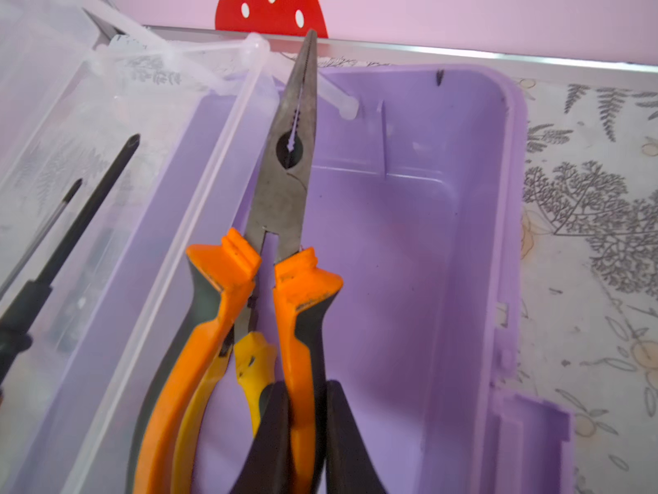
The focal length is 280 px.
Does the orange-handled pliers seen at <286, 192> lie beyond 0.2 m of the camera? No
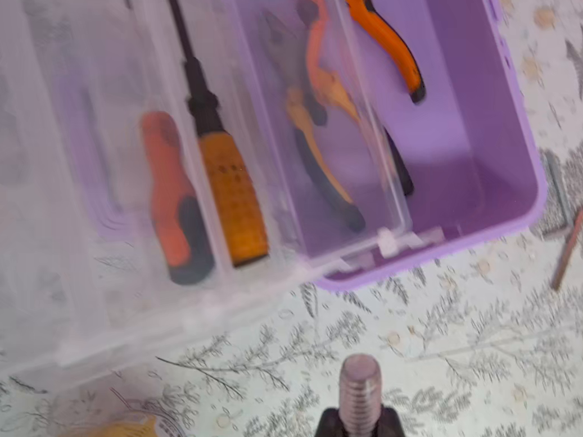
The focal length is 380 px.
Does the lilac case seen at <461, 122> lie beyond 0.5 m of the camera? No
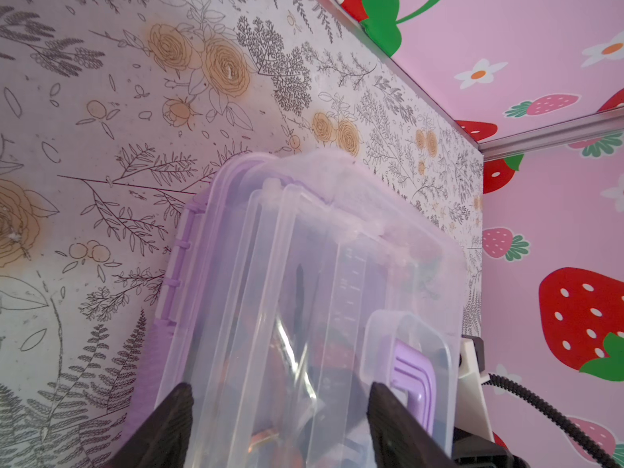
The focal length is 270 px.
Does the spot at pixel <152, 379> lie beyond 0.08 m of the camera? Yes
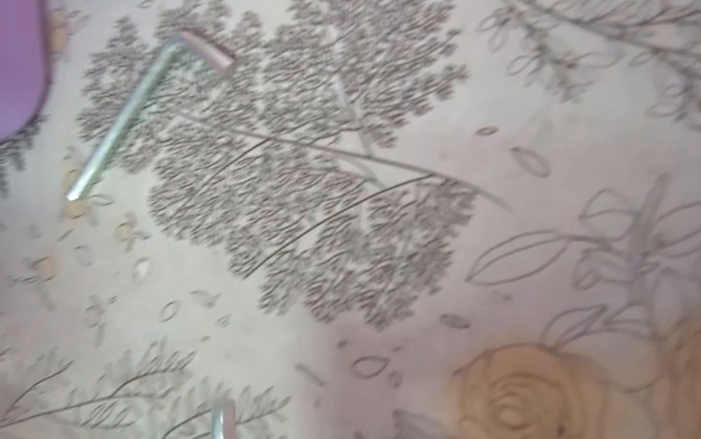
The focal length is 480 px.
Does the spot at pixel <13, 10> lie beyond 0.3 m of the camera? No
